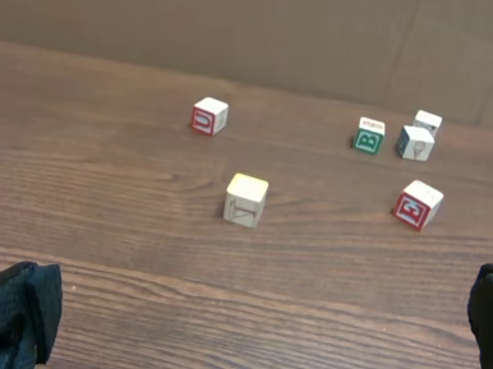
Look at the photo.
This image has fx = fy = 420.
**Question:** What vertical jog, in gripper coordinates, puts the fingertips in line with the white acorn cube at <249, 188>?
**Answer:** Go 11.9 centimeters down.

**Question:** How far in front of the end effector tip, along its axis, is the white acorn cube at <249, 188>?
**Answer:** Something like 22.8 centimeters.

